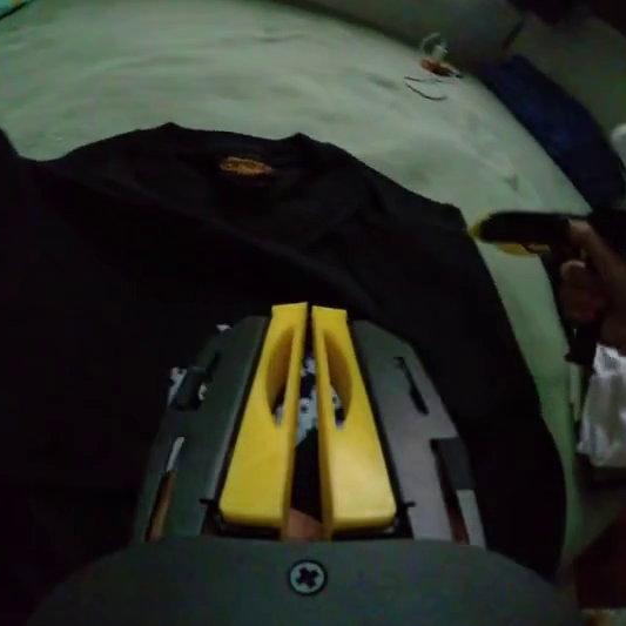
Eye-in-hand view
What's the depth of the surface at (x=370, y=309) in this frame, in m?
0.346m
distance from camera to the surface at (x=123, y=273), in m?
0.277m
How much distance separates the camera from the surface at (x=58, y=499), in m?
0.185m
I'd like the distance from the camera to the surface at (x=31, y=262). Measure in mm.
237mm
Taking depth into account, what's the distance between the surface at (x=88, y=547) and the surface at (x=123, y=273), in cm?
24.0cm
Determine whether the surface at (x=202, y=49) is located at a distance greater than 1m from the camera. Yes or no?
No
